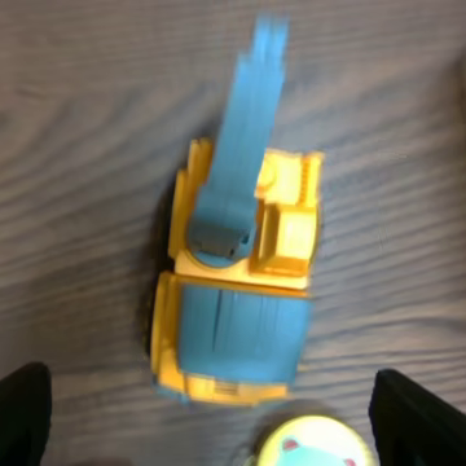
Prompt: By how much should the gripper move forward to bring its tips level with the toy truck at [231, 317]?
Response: 30 millimeters

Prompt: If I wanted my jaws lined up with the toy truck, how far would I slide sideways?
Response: Right by 6 millimeters

